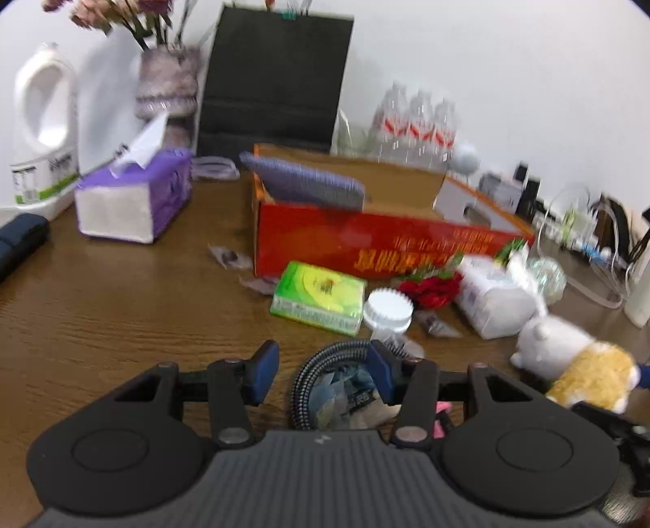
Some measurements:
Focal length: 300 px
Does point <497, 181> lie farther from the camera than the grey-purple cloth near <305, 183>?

Yes.

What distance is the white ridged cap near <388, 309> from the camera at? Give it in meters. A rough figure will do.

The camera is 0.23 meters from the white ridged cap near <388, 309>.

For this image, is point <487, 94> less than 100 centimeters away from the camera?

Yes.

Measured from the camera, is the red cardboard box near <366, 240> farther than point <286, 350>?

Yes.

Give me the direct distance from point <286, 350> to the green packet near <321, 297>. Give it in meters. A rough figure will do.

~0.05 meters

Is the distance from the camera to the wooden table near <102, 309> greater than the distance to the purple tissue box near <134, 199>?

No.

